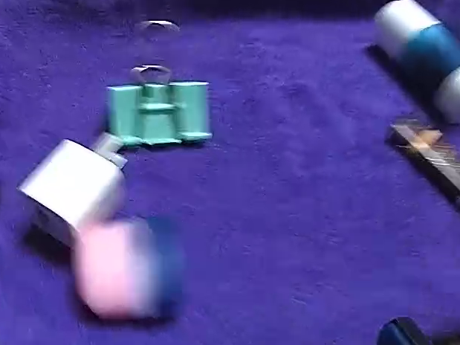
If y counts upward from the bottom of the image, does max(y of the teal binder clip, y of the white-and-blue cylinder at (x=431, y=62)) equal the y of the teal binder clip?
no
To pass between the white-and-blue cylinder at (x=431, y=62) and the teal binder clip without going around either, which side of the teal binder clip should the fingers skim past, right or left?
right
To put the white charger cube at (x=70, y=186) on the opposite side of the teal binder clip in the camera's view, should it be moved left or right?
right
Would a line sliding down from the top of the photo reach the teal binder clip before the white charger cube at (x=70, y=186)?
yes
